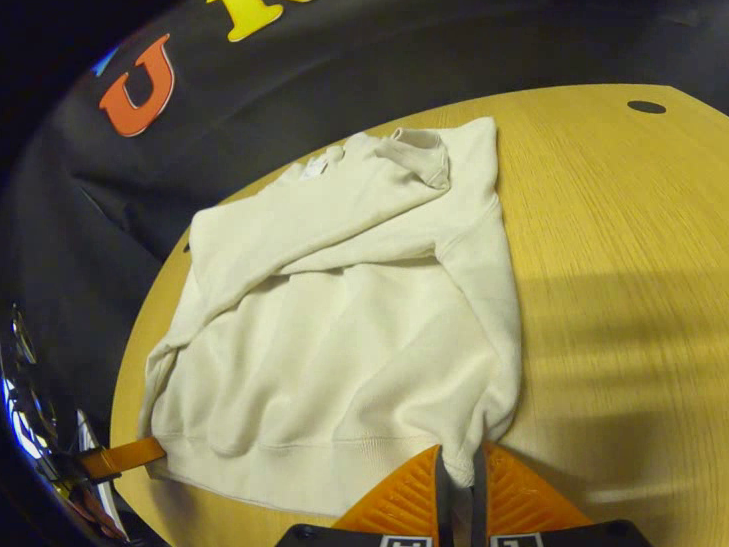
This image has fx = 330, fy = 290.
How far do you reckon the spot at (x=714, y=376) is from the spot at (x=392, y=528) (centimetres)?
They're about 16.5 cm apart.
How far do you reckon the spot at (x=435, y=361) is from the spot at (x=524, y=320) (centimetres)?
They're about 5.6 cm apart.
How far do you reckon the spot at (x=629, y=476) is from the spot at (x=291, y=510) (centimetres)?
They're about 18.6 cm apart.
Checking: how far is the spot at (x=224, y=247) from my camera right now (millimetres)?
The depth is 386 mm.
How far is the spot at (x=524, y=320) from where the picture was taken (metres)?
I'd estimate 0.158 m.
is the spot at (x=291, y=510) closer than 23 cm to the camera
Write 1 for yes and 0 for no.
1
